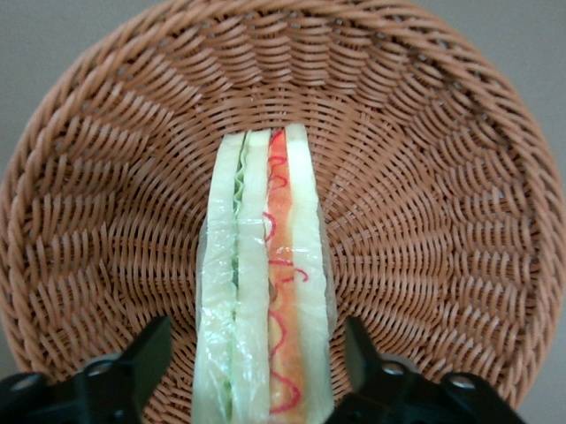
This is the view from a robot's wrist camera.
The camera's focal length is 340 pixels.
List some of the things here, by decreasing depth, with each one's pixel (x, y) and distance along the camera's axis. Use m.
brown wicker basket: [440, 193]; 0.215 m
wrapped sandwich: [266, 315]; 0.129 m

